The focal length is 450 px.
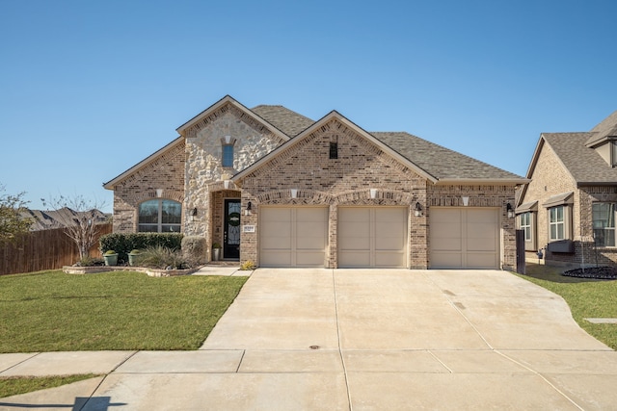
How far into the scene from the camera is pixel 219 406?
5.92 metres

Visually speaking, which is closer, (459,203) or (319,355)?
(319,355)

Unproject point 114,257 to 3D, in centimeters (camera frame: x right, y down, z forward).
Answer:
(-749, 201, 1750)

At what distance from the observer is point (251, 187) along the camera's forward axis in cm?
1686

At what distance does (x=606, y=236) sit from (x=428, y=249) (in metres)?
9.65

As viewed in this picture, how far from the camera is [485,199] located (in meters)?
17.0

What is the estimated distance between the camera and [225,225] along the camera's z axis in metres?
20.0

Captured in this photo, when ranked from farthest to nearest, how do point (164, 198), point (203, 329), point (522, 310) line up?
1. point (164, 198)
2. point (522, 310)
3. point (203, 329)

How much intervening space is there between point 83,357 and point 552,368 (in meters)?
8.10

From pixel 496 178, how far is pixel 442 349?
9.73m

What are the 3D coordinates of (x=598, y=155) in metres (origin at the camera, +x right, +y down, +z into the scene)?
(14.38, -2.49, 22.52)

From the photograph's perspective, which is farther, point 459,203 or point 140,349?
point 459,203

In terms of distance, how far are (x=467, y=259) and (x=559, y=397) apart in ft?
36.1

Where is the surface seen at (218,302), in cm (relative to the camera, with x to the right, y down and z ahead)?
(-238, 257, 1199)

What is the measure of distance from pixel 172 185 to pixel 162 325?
1104cm

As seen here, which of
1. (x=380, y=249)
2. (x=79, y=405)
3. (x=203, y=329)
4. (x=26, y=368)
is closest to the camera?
(x=79, y=405)

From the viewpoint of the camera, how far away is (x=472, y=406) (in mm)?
5969

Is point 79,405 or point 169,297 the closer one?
point 79,405

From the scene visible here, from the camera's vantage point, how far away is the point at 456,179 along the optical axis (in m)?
16.7

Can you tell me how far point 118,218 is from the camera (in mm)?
19828

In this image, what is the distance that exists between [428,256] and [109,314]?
36.1 ft

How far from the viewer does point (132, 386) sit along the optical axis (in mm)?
6590

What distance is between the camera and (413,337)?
31.7ft
